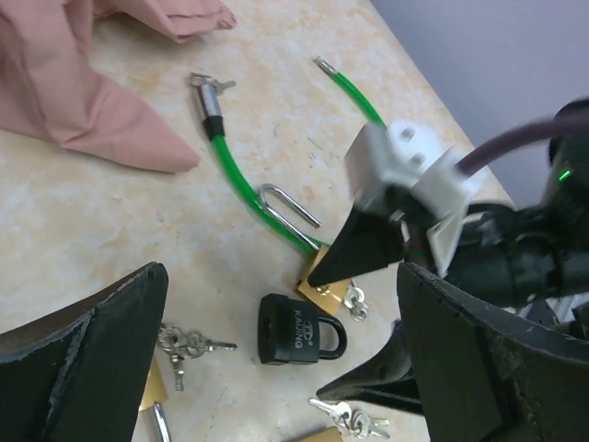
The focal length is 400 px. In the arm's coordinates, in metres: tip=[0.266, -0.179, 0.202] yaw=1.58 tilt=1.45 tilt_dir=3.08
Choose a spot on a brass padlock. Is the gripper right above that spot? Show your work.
Brass padlock: at (155, 395)
Where the gripper would land: (161, 368)
Gap right in the image ≈ -0.004 m
Gap up in the image ≈ -0.021 m
Image right, in the arm's axes = (cos(yaw), sin(yaw)) = (cos(1.58), sin(1.58)) = (-0.009, 1.000)
Image up, in the arm's axes = (-sin(yaw), cos(yaw)) = (-1.000, -0.009)
Move = gap right · image right + gap up · image up = -0.004 · (-0.009, 1.000) + (-0.021) · (-1.000, -0.009) = (0.021, -0.004) m
Goal = tip + move = (0.266, -0.179) + (0.021, -0.004) = (0.287, -0.183) m
Distance to move = √(0.021² + (-0.004)²) = 0.021 m
Lined up (within 0.02 m)? 0.021 ≥ 0.02, so no
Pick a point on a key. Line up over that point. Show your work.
Key: at (340, 412)
Where the gripper would land: (161, 368)
Gap right in the image ≈ 0.161 m
Gap up in the image ≈ -0.020 m
Image right, in the arm's axes = (cos(yaw), sin(yaw)) = (cos(1.58), sin(1.58)) = (-0.009, 1.000)
Image up, in the arm's axes = (-sin(yaw), cos(yaw)) = (-1.000, -0.009)
Move = gap right · image right + gap up · image up = 0.161 · (-0.009, 1.000) + (-0.020) · (-1.000, -0.009) = (0.019, 0.161) m
Goal = tip + move = (0.266, -0.179) + (0.019, 0.161) = (0.285, -0.018) m
Distance to move = √(0.019² + 0.161²) = 0.162 m
Lined up to begin with (within 0.02 m)? 0.162 ≥ 0.02, so no
